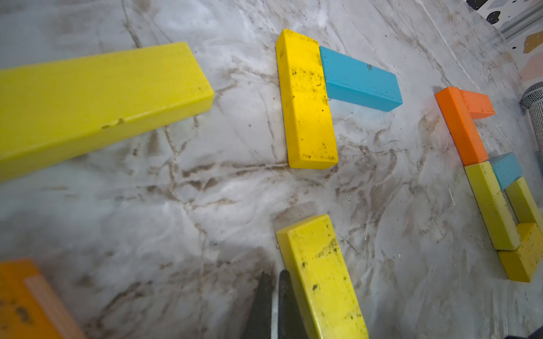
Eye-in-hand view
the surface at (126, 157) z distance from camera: 9 centimeters.
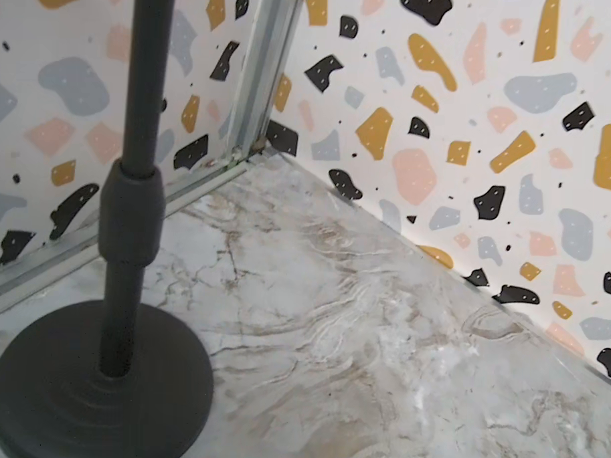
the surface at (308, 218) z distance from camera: 48 centimeters.
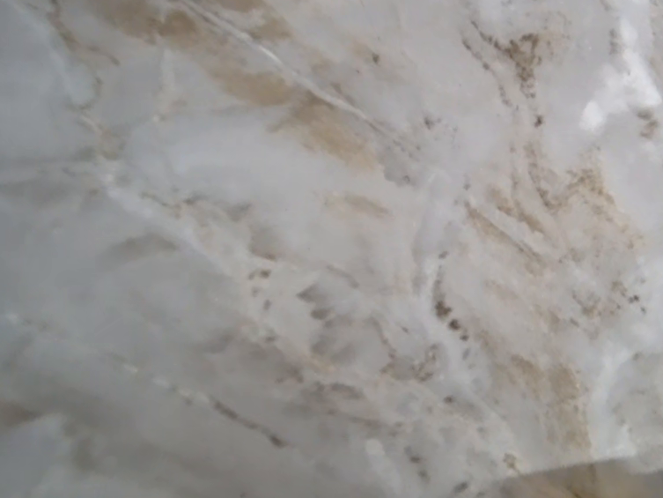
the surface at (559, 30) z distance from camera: 14 centimeters.
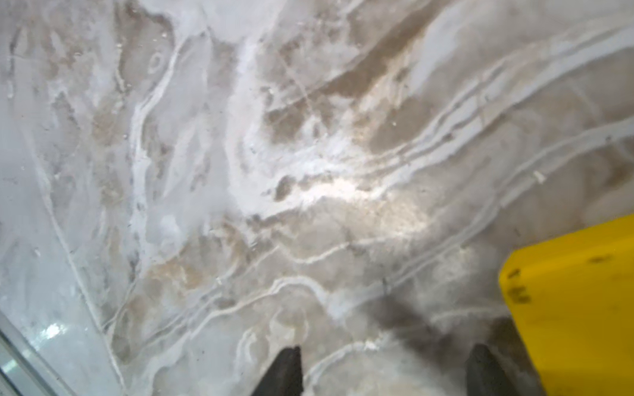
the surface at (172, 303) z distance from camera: 17 centimeters.
